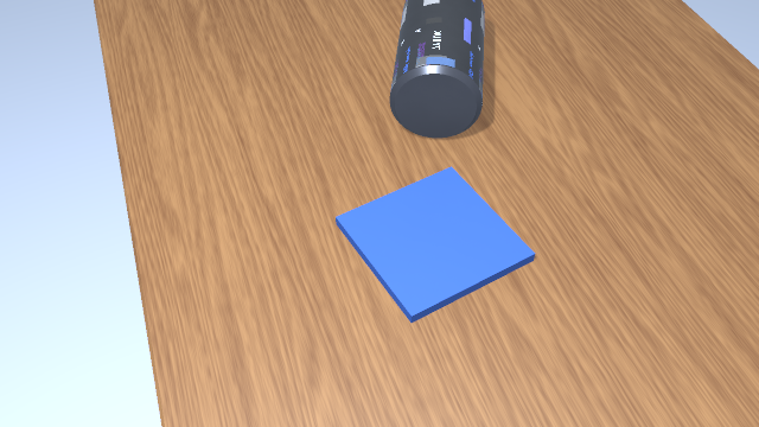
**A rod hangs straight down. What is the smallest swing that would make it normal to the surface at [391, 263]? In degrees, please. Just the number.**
0

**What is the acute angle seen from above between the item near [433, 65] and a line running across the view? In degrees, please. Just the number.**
84

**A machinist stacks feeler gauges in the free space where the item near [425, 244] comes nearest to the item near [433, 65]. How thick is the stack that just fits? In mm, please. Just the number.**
33

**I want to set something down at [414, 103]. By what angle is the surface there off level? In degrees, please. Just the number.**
90

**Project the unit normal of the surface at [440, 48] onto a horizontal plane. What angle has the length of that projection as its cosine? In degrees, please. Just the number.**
89

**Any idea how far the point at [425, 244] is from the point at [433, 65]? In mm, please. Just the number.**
125

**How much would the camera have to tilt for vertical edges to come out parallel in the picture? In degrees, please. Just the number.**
47

